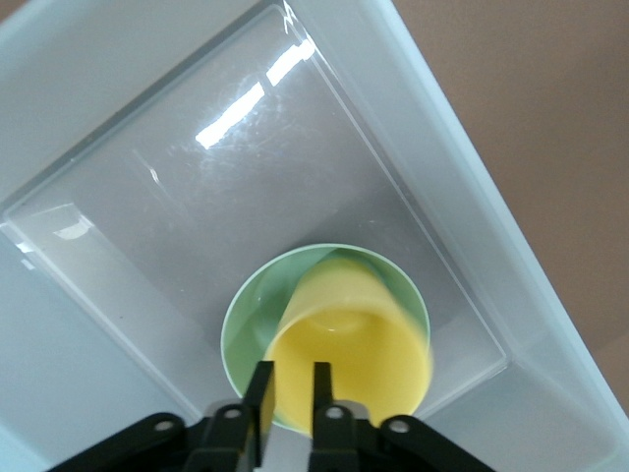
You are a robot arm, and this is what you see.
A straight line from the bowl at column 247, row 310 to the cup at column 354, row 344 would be 73 mm long.
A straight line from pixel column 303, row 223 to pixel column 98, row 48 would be 140 mm long.
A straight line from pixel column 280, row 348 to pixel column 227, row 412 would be 83 mm long.
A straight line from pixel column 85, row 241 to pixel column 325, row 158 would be 161 mm long.
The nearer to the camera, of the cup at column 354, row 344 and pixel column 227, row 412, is pixel column 227, row 412.
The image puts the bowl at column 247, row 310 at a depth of 249 mm.
